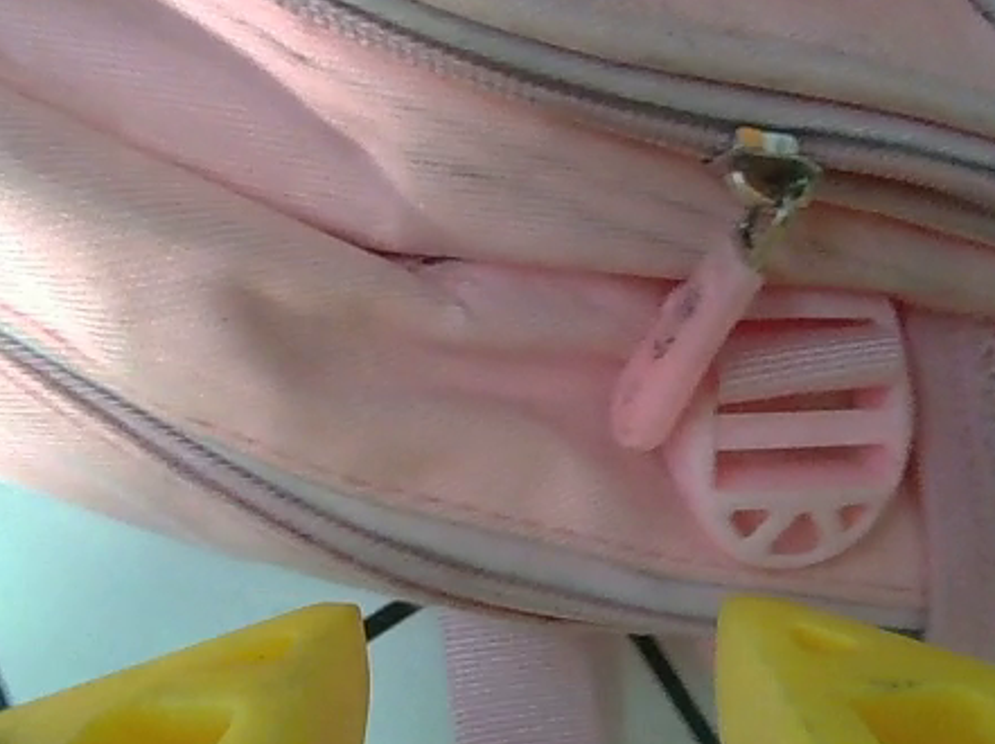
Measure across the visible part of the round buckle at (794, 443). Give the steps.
True span: about 4.2 cm
Endpoints: (729, 556), (879, 299)
Span in the image = sqrt((879 - 729)^2 + (556 - 299)^2) = 298 px
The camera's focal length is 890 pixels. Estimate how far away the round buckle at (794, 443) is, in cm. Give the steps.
Depth = focal length * true span / span in the image = 890 * 4.2 / 298 = 12.5 cm
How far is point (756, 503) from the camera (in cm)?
11.9
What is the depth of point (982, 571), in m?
0.126
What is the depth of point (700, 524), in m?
0.121
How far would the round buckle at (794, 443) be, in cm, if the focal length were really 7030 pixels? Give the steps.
Depth = focal length * true span / span in the image = 7030 * 4.2 / 298 = 99.1 cm
